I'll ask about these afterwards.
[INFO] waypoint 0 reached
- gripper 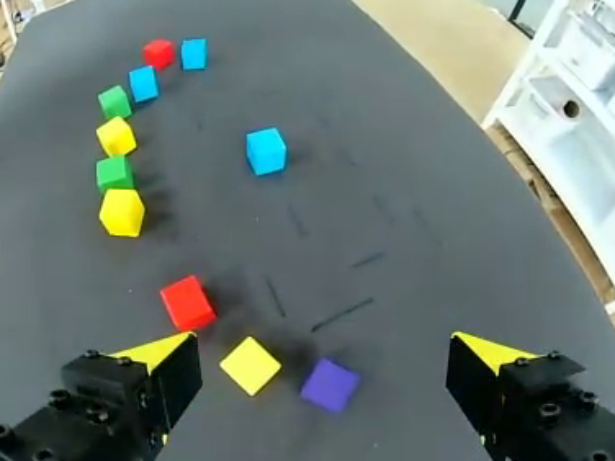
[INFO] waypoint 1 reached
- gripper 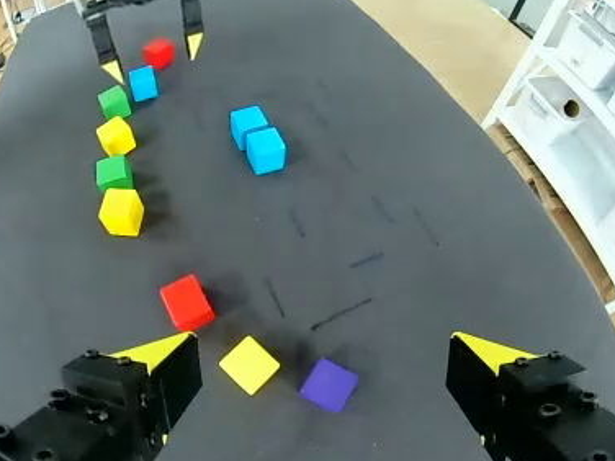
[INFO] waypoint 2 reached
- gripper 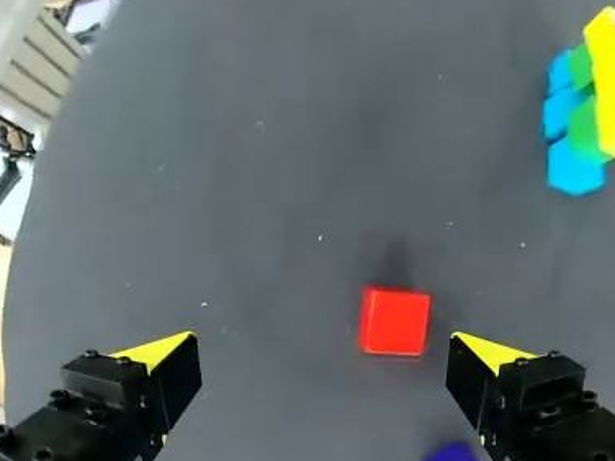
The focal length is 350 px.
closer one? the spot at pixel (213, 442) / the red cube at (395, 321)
red cube at (395, 321)

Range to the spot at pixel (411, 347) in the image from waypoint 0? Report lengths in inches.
10.5

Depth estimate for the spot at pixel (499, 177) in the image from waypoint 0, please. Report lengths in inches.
14.7

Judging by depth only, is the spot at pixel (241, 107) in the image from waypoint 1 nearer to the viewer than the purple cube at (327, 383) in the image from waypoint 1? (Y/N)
N

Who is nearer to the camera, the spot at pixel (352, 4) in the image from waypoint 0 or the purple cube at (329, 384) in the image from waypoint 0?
purple cube at (329, 384) in the image from waypoint 0

